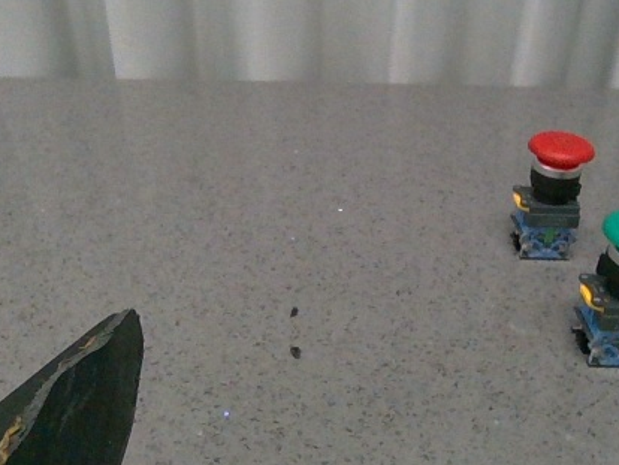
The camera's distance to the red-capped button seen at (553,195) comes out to 14.0in.
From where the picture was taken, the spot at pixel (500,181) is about 18.6in away.
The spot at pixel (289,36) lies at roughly 26.2in from the camera.
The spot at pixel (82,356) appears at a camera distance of 3.3in.
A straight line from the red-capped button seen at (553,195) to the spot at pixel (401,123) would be 9.4in long.
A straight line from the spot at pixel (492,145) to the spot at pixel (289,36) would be 10.7in long.
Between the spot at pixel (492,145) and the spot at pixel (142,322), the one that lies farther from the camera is the spot at pixel (492,145).
